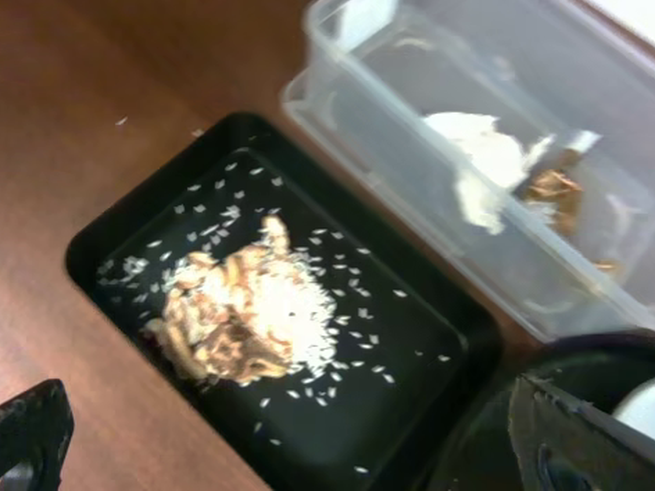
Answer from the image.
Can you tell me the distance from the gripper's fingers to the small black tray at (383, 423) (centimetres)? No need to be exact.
26
